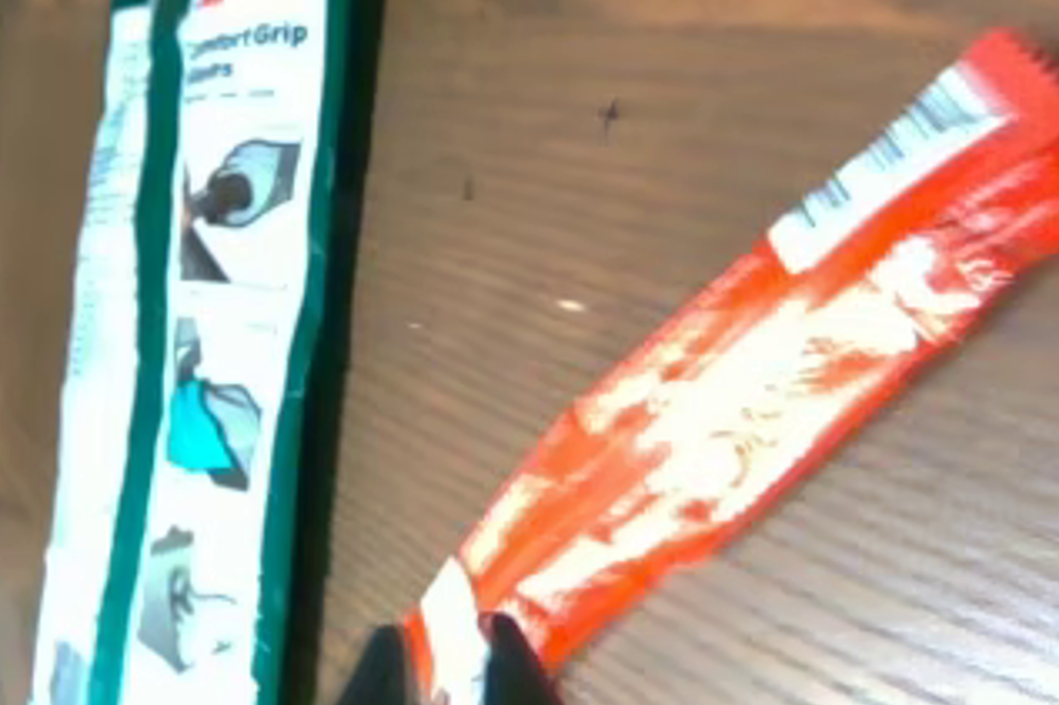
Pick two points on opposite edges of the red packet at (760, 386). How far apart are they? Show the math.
True size: about 2.9 cm
Opposite edges: (690, 302), (819, 455)
Size in the image = sqrt((819 - 690)^2 + (455 - 302)^2) = 200 px
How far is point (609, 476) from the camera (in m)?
0.178
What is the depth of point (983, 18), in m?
0.146
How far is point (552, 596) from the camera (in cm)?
18.8
